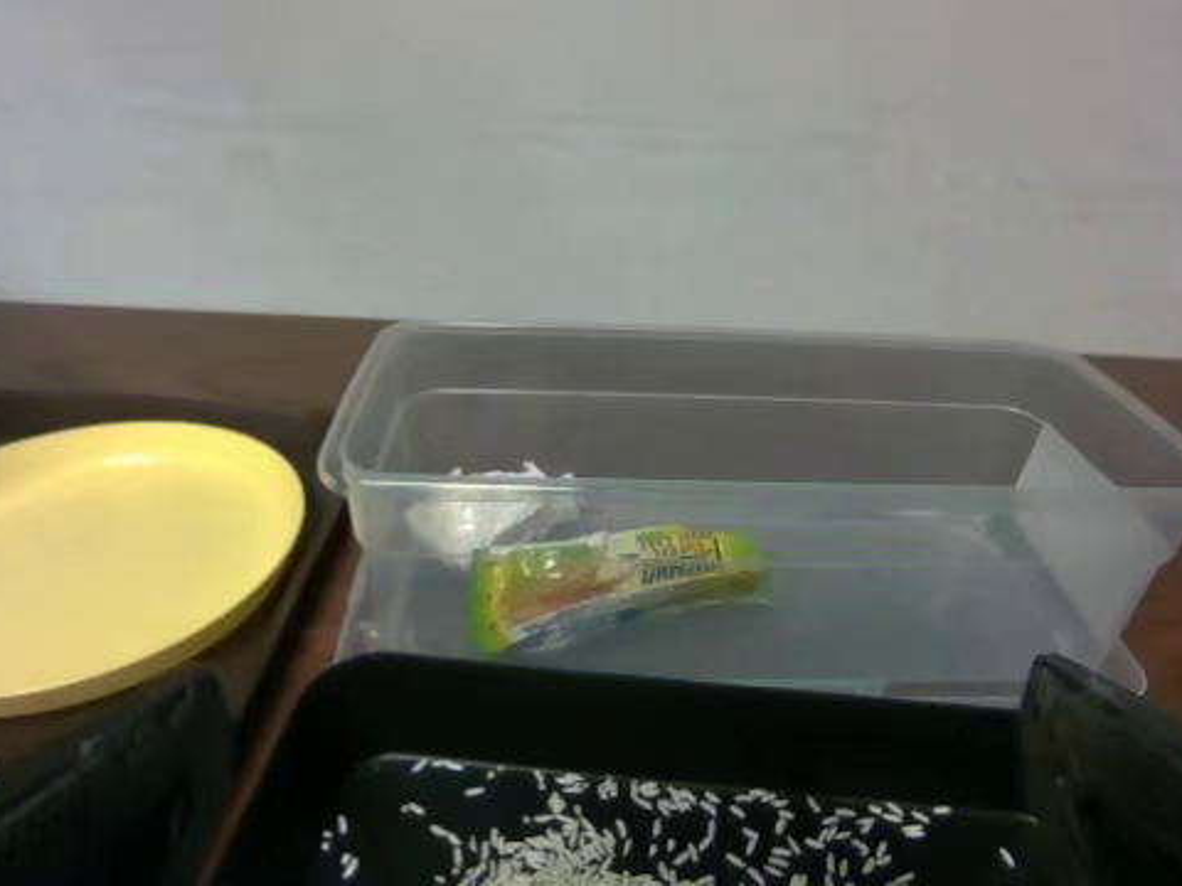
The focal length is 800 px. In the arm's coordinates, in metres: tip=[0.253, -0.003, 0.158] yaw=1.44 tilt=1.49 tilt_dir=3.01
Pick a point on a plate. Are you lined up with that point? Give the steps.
Plate: pixel (65, 562)
Going straight down, the gripper lands: below the image
Error right in the image ≈ -0.236 m
Error up in the image ≈ 0.212 m
Image right, in the arm's axes = (cos(yaw), sin(yaw)) = (cos(1.44), sin(1.44)) = (0.130, 0.991)
Image up, in the arm's axes = (-sin(yaw), cos(yaw)) = (-0.991, 0.130)
Move = error right × image right + error up × image up = -0.236 × (0.130, 0.991) + 0.212 × (-0.991, 0.130) = (-0.241, -0.206) m
Goal = tip + move = (0.253, -0.003) + (-0.241, -0.206) = (0.012, -0.209) m
Length of the move = √((-0.241)² + (-0.206)²) = 0.317 m
Lined up (within 0.02 m)? 0.317 ≥ 0.02, so no
